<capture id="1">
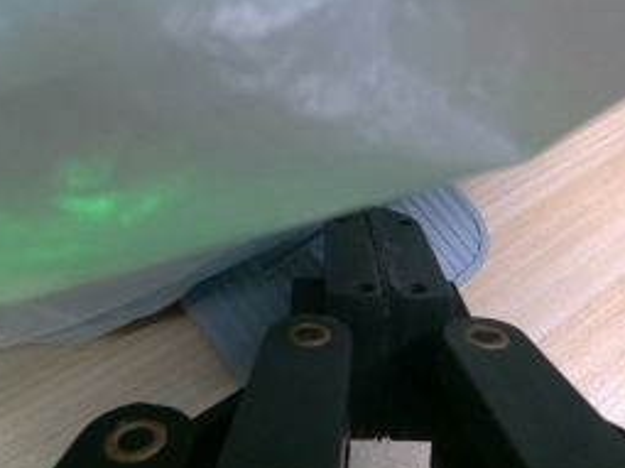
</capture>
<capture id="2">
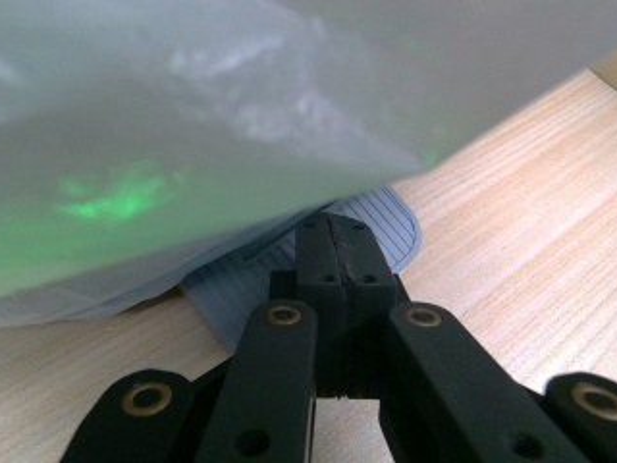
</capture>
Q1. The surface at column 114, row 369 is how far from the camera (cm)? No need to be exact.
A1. 10 cm

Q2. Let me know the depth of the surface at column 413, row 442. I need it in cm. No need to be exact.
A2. 6 cm

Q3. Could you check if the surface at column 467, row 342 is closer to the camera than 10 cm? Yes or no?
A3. yes

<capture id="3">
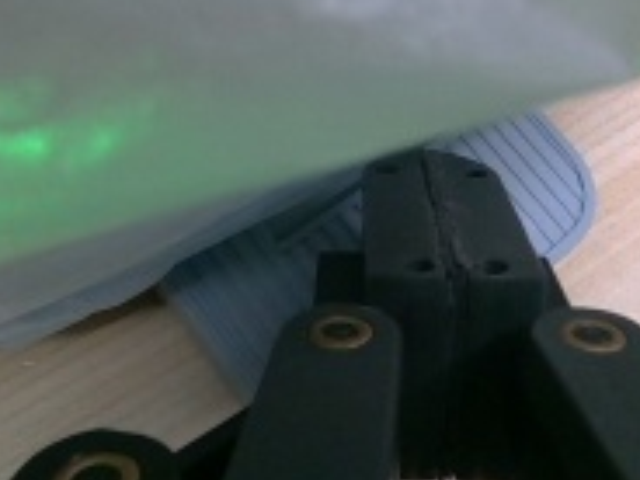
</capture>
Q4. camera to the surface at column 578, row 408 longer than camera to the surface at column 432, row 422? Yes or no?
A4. no

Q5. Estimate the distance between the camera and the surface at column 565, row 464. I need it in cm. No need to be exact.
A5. 6 cm

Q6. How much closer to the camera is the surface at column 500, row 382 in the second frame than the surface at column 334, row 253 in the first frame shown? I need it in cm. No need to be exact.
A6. 3 cm

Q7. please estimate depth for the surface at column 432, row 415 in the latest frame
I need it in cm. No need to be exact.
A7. 8 cm

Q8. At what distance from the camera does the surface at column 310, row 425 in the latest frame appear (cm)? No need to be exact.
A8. 6 cm

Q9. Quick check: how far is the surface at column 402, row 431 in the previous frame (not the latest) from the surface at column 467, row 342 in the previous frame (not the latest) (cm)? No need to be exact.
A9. 2 cm

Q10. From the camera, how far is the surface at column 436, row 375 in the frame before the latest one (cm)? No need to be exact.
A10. 6 cm

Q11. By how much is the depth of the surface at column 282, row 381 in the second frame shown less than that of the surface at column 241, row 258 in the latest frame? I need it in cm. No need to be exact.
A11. 5 cm

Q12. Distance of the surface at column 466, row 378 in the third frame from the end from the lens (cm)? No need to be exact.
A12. 6 cm

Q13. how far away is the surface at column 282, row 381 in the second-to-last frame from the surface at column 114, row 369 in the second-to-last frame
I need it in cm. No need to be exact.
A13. 7 cm

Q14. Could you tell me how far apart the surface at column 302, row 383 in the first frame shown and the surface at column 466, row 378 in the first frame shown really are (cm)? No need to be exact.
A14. 2 cm

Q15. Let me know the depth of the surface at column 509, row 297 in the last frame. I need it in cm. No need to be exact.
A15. 8 cm

